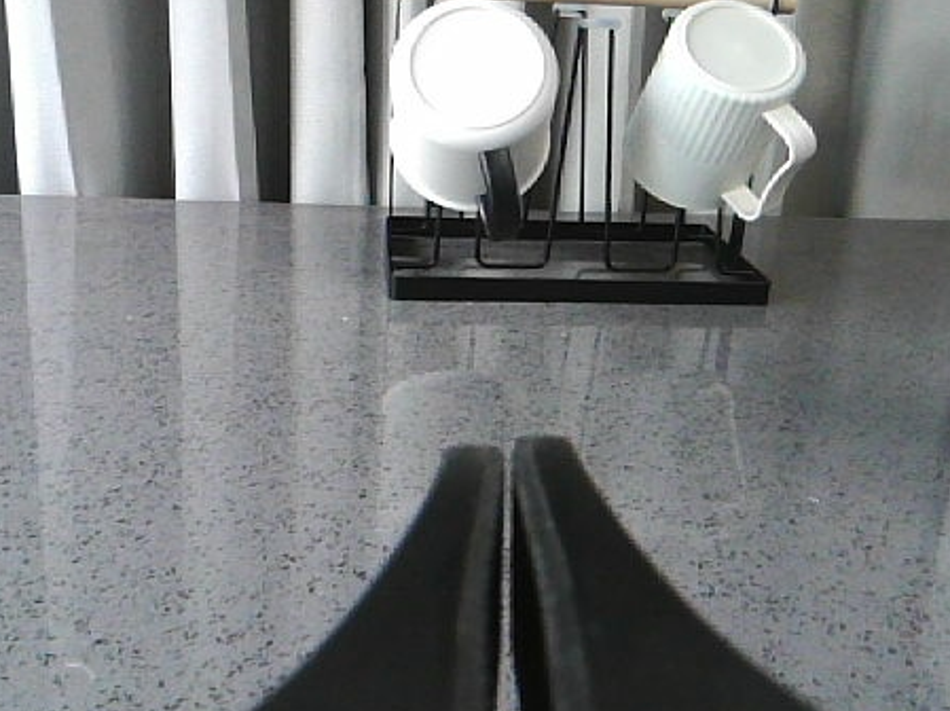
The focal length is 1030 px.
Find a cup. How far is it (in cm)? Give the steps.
Position in the image: (711, 111)
Edge pixels: (687, 209), (774, 20)
Size in the image = √((774 − 687)² + (209 − 20)²) = 208 px
True size ≈ 11.6 cm
Distance from the camera = focal length × true size / size in the image = 1030 × 11.6 / 208 = 57.4 cm
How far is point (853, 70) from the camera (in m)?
0.826
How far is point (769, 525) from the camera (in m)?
0.379
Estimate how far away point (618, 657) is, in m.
0.071
